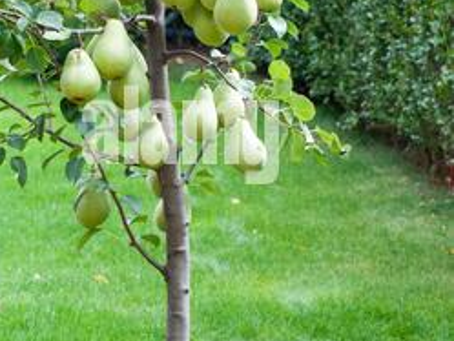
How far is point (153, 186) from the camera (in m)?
2.613
